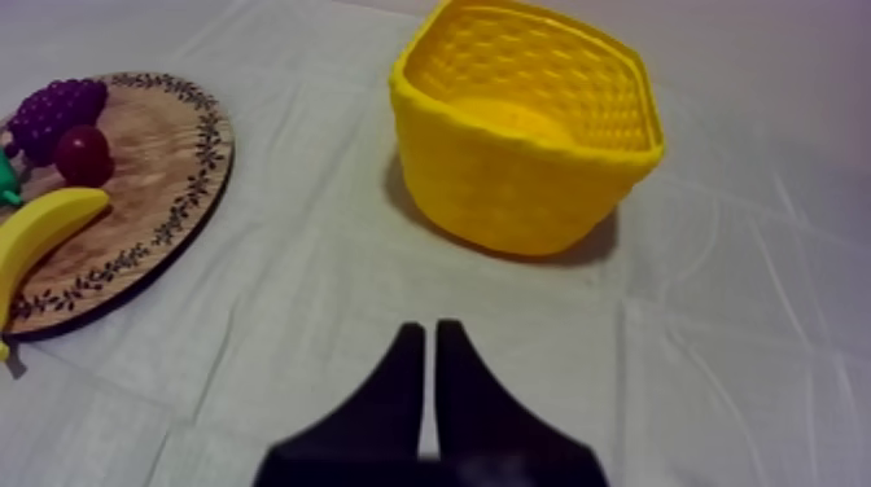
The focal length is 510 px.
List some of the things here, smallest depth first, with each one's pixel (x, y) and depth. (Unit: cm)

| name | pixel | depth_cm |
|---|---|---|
| yellow banana | [48, 220] | 26.4 |
| red plastic fruit | [82, 154] | 30.2 |
| purple grape bunch | [39, 122] | 30.6 |
| round wooden board | [171, 143] | 36.5 |
| yellow basket | [520, 128] | 45.4 |

